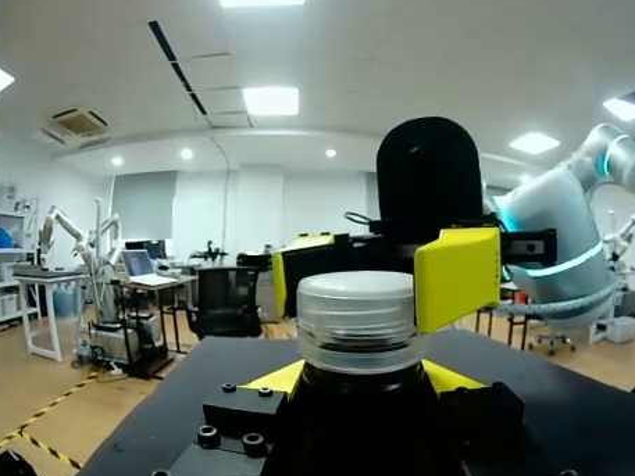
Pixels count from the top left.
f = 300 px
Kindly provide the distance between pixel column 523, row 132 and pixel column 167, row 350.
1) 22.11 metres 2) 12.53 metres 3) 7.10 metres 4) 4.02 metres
4)
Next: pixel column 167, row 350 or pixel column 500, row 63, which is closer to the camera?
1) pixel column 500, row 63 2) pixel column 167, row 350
1)
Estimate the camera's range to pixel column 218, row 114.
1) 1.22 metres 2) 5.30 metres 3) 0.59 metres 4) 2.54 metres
4)
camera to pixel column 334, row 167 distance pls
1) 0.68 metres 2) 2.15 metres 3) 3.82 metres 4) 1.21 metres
3)
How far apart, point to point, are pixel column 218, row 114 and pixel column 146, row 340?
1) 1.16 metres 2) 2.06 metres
2)
